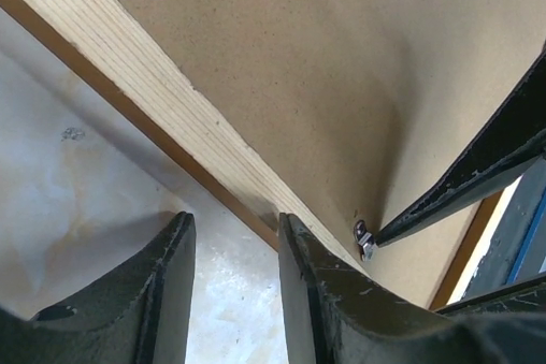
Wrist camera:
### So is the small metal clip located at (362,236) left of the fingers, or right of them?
Easy: right.

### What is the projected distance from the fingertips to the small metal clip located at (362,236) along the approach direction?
Estimated 1 in.

